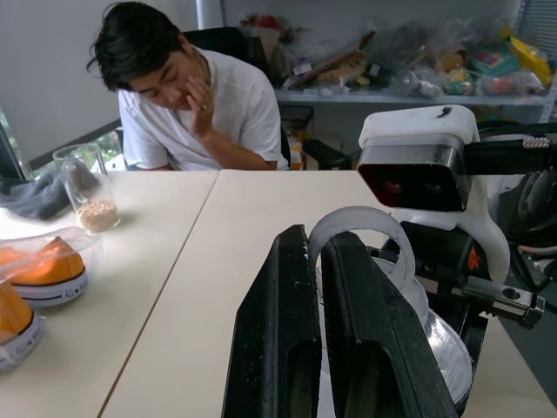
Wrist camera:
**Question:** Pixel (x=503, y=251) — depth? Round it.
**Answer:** Roughly 16 centimeters.

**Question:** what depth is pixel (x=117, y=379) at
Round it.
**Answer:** Roughly 31 centimeters.

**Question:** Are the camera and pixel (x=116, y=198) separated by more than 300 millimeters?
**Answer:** Yes.

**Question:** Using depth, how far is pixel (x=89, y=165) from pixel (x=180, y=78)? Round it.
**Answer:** Roughly 42 centimeters.

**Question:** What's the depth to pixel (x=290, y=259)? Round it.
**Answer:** Roughly 8 centimeters.

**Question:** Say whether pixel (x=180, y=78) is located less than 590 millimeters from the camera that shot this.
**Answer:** No.

